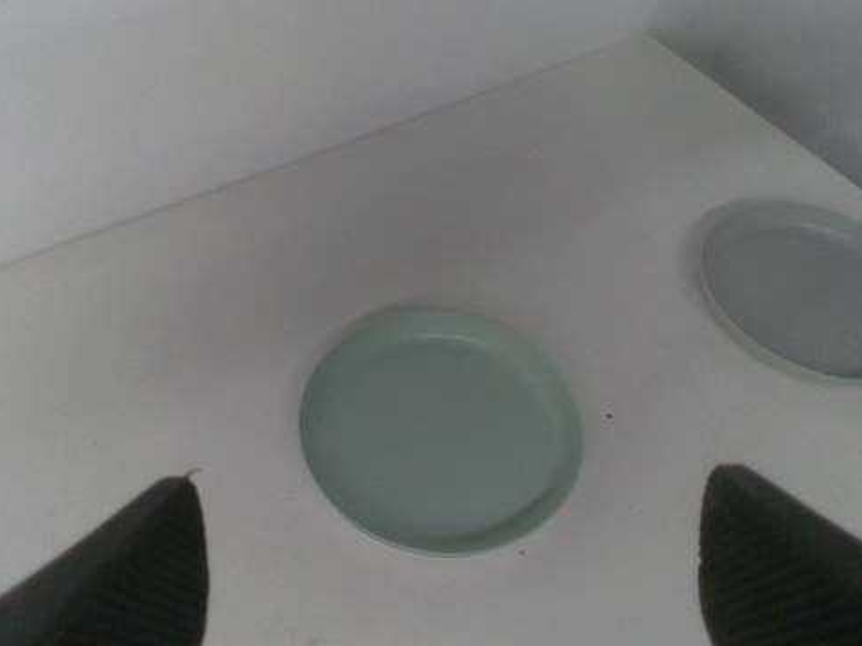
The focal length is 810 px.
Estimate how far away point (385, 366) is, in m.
0.569
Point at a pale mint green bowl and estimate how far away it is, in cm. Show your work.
Pixel: (440, 427)
Opposite edges: (300, 431), (580, 431)
Apparent span = 580 - 300 = 280 px
Actual span ≈ 18.2 cm
Distance = focal length × actual span / apparent span = 810 × 18.2 / 280 = 52.6 cm
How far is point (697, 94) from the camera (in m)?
0.803
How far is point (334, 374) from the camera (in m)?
0.559
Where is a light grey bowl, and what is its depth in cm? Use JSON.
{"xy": [818, 289], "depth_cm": 64.4}
